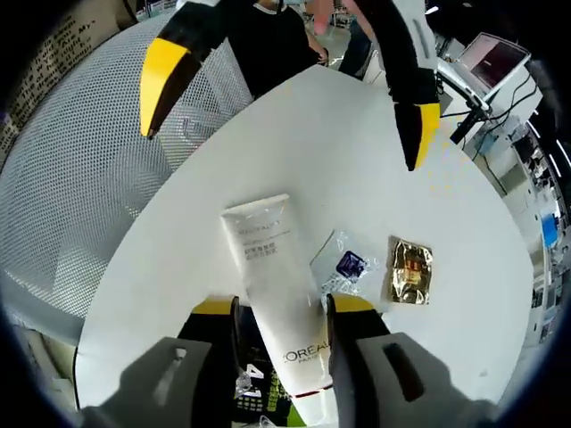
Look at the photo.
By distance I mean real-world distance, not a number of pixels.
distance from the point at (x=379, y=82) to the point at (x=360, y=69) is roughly 0.69 m
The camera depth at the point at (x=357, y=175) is 0.19 m.
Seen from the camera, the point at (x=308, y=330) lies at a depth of 0.10 m.
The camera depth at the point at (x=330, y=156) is 0.20 m.
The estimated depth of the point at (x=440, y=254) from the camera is 0.16 m.
